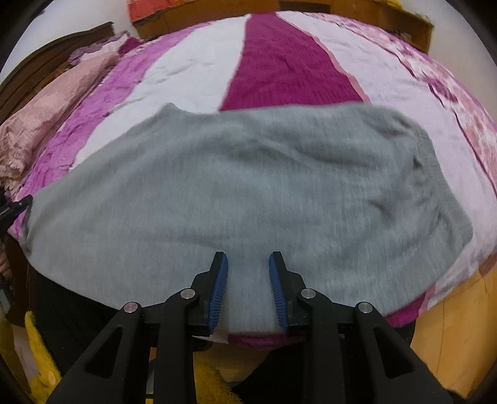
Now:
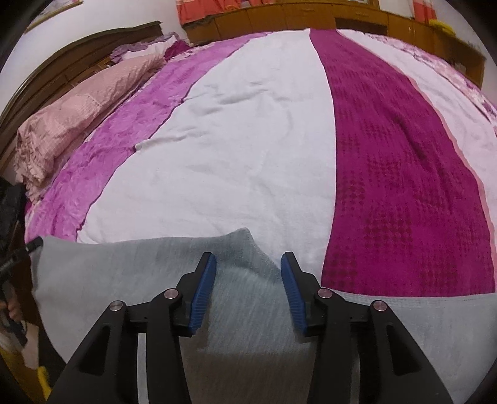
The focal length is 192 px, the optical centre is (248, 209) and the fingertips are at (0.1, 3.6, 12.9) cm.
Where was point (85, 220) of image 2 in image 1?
[74, 162]
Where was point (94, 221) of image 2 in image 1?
[82, 157]
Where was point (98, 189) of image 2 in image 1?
[82, 143]
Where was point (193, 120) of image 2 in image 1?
[150, 87]
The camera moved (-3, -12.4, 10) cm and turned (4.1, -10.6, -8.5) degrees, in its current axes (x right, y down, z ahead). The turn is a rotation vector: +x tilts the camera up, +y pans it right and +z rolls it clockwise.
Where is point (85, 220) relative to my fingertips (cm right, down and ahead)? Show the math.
Match in image 1: (74, 162)
Lens distortion: too large to triangulate
Estimated depth ≈ 18.7 cm
Right of the camera ≈ -21.9 cm
Down from the camera ≈ 1.6 cm
Offset = (right, down, depth) - fingertips = (-21.9, 1.6, 18.7) - (0.1, 3.6, 12.9) = (-22.0, -2.0, 5.8) cm
Between the fingers? no
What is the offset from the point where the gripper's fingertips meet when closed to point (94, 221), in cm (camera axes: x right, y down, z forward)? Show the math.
Match in image 1: (82, 157)
Lens distortion: too large to triangulate
Estimated depth ≈ 17.9 cm
Right of the camera ≈ -19.0 cm
Down from the camera ≈ 1.5 cm
Offset = (right, down, depth) - fingertips = (-19.0, 1.5, 17.9) - (0.1, 3.6, 12.9) = (-19.1, -2.1, 5.0) cm
Between the fingers? no
